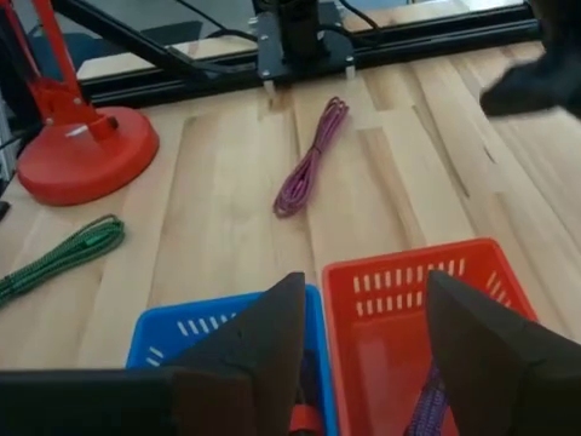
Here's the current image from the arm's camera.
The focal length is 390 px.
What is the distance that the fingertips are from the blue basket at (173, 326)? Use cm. The blue basket at (173, 326) is 18.3 centimeters away.
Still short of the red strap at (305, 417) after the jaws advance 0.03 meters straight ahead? Yes
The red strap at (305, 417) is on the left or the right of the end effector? Left, I think.
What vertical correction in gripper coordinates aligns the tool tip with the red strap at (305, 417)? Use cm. The TCP, moving up or down in the end effector's frame to center on the red strap at (305, 417), needs to go 10.8 centimeters down.
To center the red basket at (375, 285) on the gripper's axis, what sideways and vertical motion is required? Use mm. The in-plane displacement from the gripper axis to the red basket at (375, 285) amounts to 19 millimeters right and 76 millimeters down.
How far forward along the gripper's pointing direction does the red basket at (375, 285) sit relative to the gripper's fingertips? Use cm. Still 13.4 centimeters.
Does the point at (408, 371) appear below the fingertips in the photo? Yes.
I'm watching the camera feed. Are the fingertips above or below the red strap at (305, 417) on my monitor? The fingertips appear above the red strap at (305, 417) in the image.
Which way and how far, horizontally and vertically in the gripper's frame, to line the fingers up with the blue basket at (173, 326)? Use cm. The gripper should go 11.0 centimeters left and 9.4 centimeters down.
